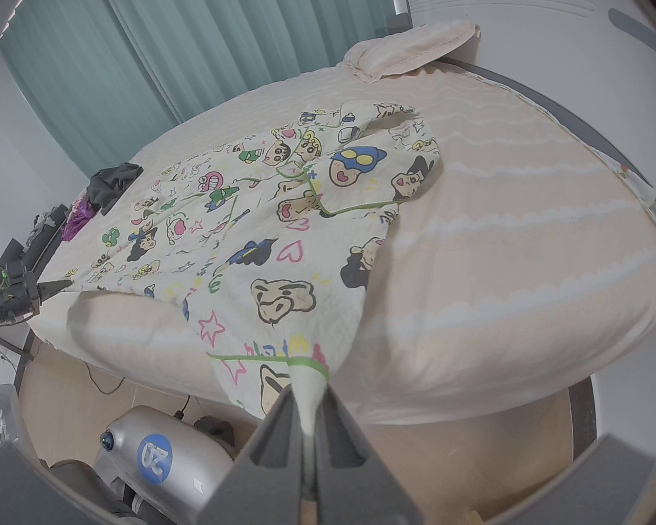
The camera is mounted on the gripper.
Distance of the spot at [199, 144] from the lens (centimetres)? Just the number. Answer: 55.7
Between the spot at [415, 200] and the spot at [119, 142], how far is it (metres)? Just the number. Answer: 2.442
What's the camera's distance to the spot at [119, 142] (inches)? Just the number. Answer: 49.7
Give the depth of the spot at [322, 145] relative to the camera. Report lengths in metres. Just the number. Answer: 0.272
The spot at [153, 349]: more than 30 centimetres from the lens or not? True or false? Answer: false
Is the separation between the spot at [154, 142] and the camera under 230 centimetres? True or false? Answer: true
